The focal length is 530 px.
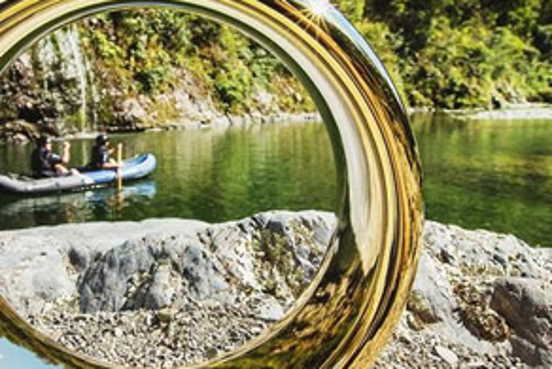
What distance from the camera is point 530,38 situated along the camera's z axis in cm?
4878

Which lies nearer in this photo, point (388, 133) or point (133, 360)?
point (388, 133)

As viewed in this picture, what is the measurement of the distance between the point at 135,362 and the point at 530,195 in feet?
35.2

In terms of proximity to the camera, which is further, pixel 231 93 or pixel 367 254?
pixel 231 93

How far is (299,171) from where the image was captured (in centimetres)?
1288

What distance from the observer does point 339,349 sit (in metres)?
1.96

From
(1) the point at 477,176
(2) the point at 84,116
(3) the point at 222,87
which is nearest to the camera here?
(1) the point at 477,176

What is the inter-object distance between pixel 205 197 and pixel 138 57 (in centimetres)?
1262

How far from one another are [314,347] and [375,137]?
81 cm

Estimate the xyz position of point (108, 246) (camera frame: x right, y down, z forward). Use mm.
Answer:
(-1149, 427, 3462)

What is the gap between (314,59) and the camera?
174 centimetres

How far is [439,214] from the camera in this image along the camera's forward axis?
31.7 feet

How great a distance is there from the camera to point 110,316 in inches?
114

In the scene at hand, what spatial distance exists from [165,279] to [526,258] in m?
2.14

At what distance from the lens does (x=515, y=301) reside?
116 inches

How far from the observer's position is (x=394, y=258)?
1946 millimetres

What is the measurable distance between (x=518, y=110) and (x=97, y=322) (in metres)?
37.7

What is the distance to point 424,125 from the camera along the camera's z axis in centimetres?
2549

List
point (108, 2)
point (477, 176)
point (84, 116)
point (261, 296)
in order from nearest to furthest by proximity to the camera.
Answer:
1. point (108, 2)
2. point (261, 296)
3. point (477, 176)
4. point (84, 116)

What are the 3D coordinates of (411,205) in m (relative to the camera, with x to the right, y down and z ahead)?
(0.43, 0.07, 1.90)

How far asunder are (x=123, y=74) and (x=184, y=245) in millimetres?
18049

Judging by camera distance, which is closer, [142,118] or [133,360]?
[133,360]

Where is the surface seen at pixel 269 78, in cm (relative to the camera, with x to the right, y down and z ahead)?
(-49, -527, 2635)
